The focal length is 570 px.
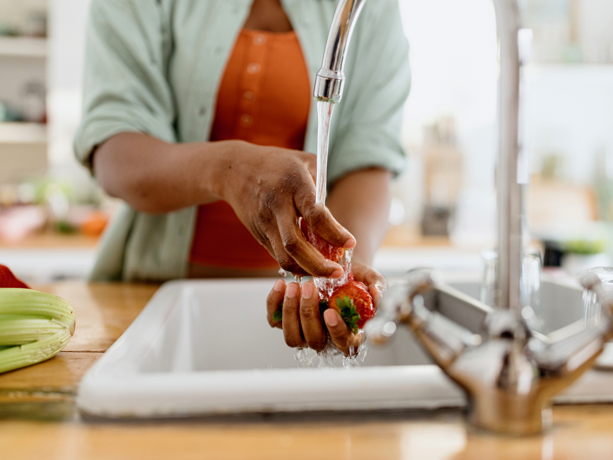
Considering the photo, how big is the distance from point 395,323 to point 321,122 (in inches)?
9.2

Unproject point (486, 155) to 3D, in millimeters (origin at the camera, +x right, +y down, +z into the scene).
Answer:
(917, -379, 2917)

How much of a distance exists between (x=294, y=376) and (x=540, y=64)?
2661mm

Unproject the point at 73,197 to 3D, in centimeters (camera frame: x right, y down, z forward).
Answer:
(-110, -16, 273)

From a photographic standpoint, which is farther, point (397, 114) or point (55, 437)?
point (397, 114)

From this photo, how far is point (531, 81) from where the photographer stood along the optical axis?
2834 millimetres

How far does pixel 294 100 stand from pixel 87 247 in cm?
145

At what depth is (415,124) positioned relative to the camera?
2871 mm

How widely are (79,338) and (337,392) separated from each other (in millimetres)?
382

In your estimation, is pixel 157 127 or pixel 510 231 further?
pixel 157 127

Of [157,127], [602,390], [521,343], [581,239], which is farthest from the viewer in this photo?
[581,239]

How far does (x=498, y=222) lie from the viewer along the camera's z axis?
0.42 metres

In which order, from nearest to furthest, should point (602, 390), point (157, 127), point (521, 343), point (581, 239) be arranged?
1. point (521, 343)
2. point (602, 390)
3. point (157, 127)
4. point (581, 239)

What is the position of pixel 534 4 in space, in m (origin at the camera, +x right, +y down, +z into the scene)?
(1.15, -1.13, 2.88)

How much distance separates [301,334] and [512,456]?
1.06 ft

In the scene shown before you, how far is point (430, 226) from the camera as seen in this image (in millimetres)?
2501

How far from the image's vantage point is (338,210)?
1040mm

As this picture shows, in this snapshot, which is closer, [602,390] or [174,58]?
[602,390]

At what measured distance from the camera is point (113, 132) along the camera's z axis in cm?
91

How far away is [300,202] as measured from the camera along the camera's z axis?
0.60m

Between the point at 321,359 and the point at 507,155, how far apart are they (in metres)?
0.40

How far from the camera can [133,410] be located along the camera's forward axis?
0.45m

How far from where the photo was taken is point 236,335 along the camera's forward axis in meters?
0.89
